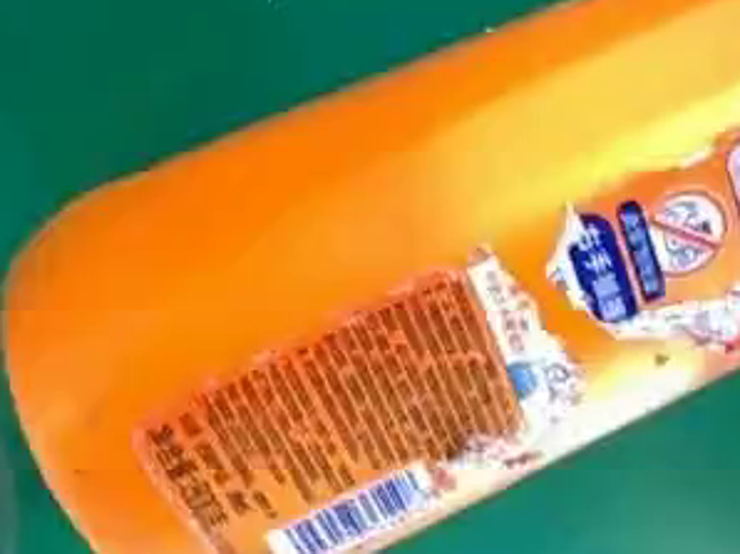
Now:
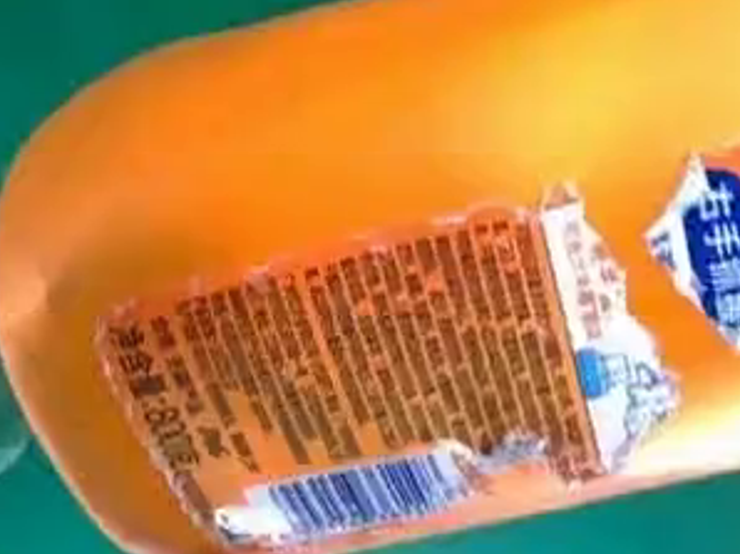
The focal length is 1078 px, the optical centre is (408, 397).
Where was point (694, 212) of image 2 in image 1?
[575, 247]
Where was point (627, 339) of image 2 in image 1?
[542, 348]
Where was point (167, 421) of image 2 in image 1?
[200, 494]
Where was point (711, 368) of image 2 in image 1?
[604, 356]
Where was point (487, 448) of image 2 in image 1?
[452, 454]
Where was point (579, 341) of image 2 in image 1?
[509, 358]
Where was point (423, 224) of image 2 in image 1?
[382, 297]
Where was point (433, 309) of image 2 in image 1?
[399, 358]
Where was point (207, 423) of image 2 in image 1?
[233, 489]
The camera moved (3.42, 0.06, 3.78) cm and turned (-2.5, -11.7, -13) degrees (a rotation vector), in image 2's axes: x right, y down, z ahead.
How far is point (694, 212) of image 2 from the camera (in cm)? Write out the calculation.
In image 1: (575, 247)
Lens distortion: small
Corrected for the turn = (575, 247) rotated by (2.5, 11.7, 13) degrees = (849, 259)
Shift in x = 849 − 694 = 155 px
Pixels from centre = 849 − 408 = 441 px
Depth = (focal length × move right − pixels from centre × move ahead) / shift = (1078 × 3.42 − 441 × 3.78) / 155 = (3686.76 − 1666.98) / 155 = 2019.78 / 155 = 13.0 cm
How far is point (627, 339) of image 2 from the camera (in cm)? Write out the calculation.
In image 1: (542, 348)
Lens distortion: small
Corrected for the turn = (542, 348) rotated by (2.5, 11.7, 13) degrees = (787, 356)
Shift in x = 787 − 627 = 160 px
Pixels from centre = 787 − 408 = 379 px
Depth = (focal length × move right − pixels from centre × move ahead) / shift = (1078 × 3.42 − 379 × 3.78) / 160 = (3686.76 − 1432.62) / 160 = 2254.14 / 160 = 14.1 cm
